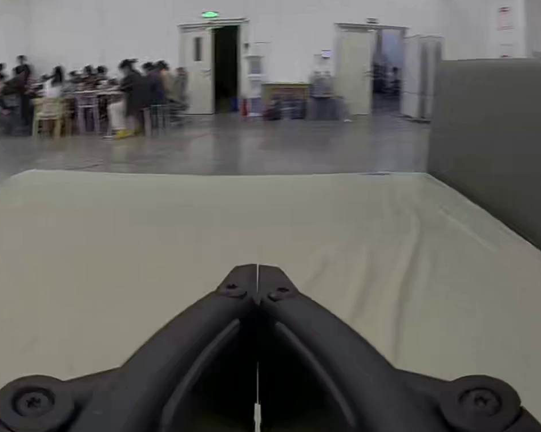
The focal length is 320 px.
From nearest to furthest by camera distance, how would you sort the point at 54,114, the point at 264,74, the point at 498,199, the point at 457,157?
the point at 498,199 < the point at 457,157 < the point at 54,114 < the point at 264,74

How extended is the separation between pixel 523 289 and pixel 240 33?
23.479ft

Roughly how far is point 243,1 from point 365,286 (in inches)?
282.90

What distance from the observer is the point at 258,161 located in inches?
146.93

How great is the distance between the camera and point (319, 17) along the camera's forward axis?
6168 mm

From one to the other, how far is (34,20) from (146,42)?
11.176ft

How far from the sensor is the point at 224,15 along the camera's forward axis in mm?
6093

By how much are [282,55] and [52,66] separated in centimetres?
581.0

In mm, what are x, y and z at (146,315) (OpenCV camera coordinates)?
(-231, 200, 587)

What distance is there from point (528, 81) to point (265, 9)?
6.854 meters

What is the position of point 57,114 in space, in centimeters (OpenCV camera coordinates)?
(-353.5, -150.6, 442.9)

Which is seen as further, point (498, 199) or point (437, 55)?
point (437, 55)

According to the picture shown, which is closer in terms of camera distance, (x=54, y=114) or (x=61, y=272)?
(x=61, y=272)

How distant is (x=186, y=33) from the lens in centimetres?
628.9

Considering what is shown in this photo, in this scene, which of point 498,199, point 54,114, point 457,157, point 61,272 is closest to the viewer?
point 61,272

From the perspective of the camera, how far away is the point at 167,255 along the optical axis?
795 mm

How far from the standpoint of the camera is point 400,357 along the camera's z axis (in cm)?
49.3

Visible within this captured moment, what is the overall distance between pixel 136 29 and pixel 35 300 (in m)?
7.510

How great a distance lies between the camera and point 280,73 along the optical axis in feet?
21.947

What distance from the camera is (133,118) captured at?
467.6cm

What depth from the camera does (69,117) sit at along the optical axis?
4.890 meters

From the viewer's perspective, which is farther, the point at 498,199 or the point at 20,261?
the point at 498,199

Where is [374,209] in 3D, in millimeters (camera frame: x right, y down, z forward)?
(340, -12, 1039)
